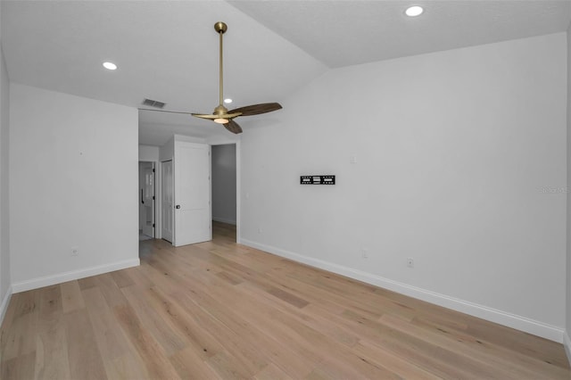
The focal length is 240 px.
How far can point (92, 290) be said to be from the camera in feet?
11.0

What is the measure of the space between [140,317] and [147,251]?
112 inches

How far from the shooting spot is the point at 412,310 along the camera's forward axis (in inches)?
112

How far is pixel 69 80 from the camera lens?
130 inches

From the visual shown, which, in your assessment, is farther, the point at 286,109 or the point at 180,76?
the point at 286,109

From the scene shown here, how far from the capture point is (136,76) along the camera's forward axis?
3371 millimetres

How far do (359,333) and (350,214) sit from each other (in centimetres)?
177

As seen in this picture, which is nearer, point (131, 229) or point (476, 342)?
point (476, 342)

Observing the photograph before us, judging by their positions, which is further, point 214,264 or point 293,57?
point 214,264

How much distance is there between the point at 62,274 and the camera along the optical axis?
3.61 meters

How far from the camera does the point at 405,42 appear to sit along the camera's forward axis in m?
2.86

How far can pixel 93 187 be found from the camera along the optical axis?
3891 mm

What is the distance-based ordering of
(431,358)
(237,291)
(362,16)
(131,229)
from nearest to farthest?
(431,358), (362,16), (237,291), (131,229)

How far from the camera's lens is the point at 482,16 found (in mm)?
2277

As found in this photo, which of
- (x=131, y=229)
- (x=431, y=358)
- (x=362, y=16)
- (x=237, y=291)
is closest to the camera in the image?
(x=431, y=358)

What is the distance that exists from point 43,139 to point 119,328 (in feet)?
9.71

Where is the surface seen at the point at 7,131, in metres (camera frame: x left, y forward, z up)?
(3.59, 3.09, 0.76)

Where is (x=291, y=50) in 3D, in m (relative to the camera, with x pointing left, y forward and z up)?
(-0.08, 3.32, 1.94)

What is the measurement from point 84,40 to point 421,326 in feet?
15.7

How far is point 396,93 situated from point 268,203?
310cm

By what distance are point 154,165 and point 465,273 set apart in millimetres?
7043

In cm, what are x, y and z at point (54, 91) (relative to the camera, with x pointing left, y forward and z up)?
(340, 352, 145)

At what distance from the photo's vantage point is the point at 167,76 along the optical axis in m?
3.49
